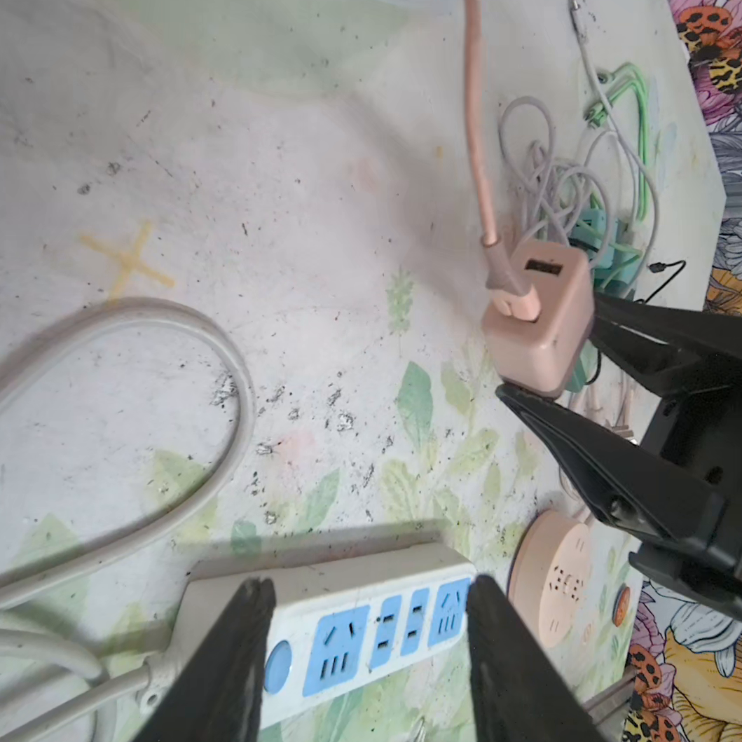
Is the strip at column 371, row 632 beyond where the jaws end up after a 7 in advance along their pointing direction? No.
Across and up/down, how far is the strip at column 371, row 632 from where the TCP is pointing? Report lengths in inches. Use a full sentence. To center the strip at column 371, row 632 on the tool axis, the gripper moves 0.1 in to the right and 5.5 in down.
